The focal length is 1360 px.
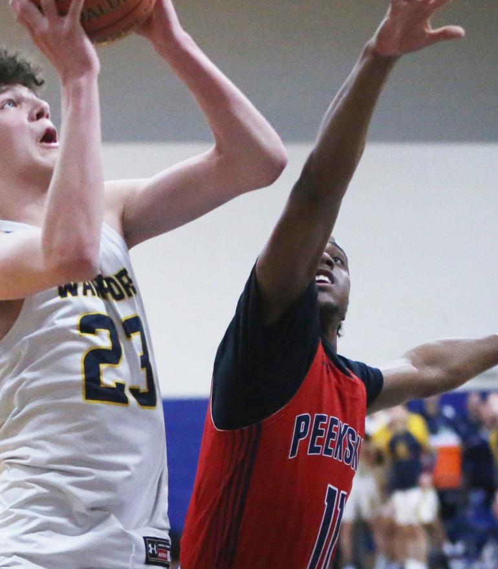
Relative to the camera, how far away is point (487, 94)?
1699 cm

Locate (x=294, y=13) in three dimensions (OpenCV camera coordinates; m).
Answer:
(0.56, -3.30, 16.59)

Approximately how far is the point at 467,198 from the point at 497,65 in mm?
1813

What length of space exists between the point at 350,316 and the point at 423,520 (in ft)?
11.0

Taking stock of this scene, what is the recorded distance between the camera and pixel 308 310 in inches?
110

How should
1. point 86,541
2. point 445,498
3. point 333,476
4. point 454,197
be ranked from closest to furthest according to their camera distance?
1. point 86,541
2. point 333,476
3. point 445,498
4. point 454,197

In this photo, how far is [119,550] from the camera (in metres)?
2.42

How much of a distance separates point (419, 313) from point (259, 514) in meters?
13.7

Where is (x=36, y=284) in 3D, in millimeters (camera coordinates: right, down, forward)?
(-365, 0, 2328)

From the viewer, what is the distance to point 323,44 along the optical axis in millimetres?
16625

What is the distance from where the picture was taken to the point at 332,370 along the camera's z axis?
299 centimetres

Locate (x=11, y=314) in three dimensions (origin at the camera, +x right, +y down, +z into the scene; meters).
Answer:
(-0.44, 0.06, 2.53)

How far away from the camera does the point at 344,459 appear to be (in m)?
2.90

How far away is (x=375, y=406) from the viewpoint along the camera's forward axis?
11.0ft

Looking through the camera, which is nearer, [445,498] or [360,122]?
[360,122]

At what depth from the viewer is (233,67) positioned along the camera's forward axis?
16.4 metres

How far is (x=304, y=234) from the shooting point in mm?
2659

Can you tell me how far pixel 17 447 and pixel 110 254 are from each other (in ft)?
1.38

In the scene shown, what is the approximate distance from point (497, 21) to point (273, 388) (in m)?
15.0

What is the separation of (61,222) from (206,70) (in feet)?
1.90

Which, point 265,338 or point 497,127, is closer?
point 265,338

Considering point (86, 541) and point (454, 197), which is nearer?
point (86, 541)

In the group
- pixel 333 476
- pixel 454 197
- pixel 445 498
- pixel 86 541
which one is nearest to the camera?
pixel 86 541
